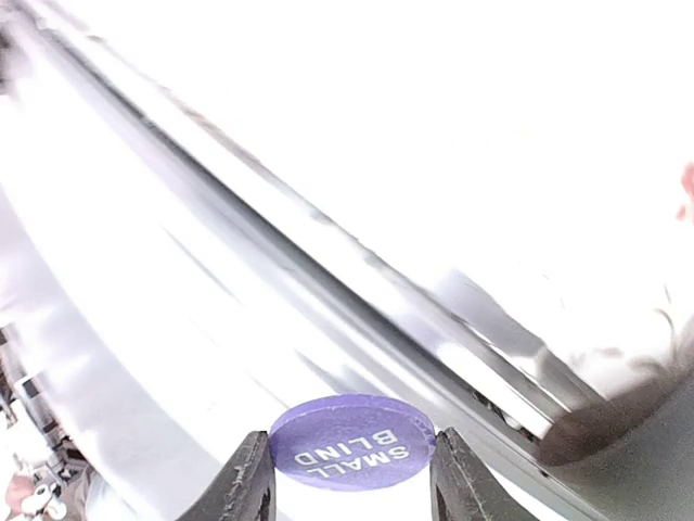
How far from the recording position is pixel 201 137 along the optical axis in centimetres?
11.9

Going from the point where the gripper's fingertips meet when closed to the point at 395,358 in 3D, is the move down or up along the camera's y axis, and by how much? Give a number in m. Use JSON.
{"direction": "up", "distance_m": 0.020}

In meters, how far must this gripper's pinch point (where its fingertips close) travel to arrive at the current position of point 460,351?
0.042

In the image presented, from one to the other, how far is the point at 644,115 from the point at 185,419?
0.248 m

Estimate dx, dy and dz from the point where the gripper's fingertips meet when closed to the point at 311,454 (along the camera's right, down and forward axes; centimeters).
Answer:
(-1.1, -0.4, -1.1)

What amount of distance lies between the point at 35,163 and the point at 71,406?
1.039ft

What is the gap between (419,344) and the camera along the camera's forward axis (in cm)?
11.3

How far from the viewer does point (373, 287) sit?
11.1 cm

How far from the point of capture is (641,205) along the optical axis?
70 millimetres

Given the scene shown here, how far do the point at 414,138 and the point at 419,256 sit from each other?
3.2 cm

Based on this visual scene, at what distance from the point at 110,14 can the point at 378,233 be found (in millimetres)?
161

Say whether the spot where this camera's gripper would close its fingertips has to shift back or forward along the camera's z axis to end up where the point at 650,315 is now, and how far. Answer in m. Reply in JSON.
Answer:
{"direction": "back", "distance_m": 0.017}

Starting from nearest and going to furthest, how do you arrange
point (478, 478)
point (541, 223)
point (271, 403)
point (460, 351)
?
point (478, 478) < point (541, 223) < point (460, 351) < point (271, 403)

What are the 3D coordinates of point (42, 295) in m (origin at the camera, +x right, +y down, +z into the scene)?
(-0.280, 0.034, 0.257)

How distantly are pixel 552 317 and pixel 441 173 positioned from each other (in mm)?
49

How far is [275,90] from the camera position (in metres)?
0.101

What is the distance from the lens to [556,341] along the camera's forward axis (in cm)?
9.0

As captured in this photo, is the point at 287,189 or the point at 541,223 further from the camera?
the point at 287,189

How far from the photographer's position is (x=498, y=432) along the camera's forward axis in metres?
0.109

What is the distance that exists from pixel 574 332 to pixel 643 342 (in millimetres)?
22

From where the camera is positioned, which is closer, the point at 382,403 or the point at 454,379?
the point at 382,403

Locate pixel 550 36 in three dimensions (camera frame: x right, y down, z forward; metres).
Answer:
(0.047, -0.052, 0.067)

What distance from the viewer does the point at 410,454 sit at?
8.0cm

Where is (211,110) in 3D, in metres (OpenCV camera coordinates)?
(-0.047, -0.051, 0.113)

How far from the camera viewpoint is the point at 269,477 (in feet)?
0.253

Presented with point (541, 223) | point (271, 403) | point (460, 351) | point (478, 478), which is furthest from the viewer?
point (271, 403)

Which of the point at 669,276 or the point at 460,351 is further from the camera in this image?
the point at 460,351
